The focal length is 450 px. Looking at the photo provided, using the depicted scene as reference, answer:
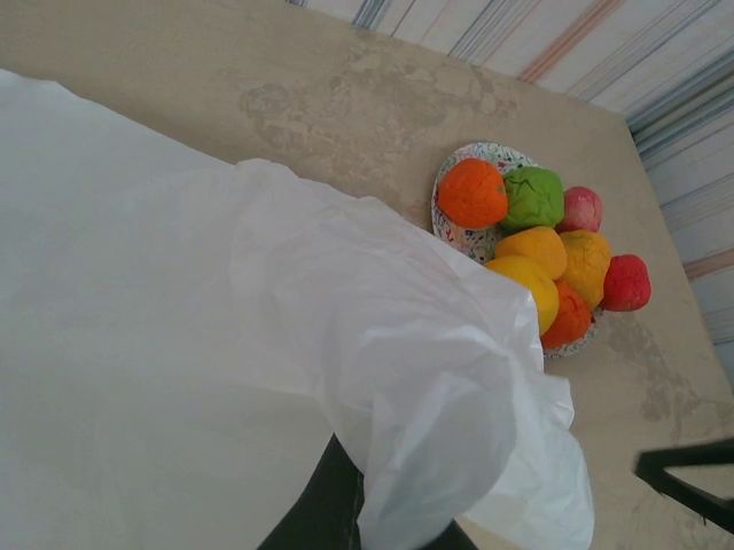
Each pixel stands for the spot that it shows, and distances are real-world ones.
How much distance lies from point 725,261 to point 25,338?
0.862 m

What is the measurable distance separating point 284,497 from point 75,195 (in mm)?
243

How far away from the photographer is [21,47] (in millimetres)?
320

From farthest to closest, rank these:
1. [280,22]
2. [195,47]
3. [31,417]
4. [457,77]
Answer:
[457,77] → [280,22] → [195,47] → [31,417]

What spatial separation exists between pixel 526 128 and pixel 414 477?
23.86 inches

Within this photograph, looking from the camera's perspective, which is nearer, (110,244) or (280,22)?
(110,244)

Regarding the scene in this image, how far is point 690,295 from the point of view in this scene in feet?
2.127

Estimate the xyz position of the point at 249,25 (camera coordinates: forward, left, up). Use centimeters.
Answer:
(43.0, 10.9, 23.9)

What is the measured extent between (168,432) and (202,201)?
0.503ft

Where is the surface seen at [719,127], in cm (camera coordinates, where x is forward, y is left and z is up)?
(68.5, -55.3, 22.4)

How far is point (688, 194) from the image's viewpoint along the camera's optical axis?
0.721 m

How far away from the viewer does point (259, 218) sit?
0.305 m

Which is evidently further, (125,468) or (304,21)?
(304,21)

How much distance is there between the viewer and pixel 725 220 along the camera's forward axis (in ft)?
2.223

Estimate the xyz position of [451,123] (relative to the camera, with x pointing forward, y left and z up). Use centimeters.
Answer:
(52.4, -10.5, 17.5)

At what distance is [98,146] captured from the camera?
31.1 cm

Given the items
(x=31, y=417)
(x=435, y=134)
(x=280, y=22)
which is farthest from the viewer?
(x=435, y=134)

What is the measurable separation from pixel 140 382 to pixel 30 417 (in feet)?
0.188

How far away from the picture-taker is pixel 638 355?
0.538 meters

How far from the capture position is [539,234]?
429 mm

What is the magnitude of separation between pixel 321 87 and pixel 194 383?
1.017 feet

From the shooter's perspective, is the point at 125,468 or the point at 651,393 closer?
the point at 125,468

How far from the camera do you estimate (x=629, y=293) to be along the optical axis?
0.469 m
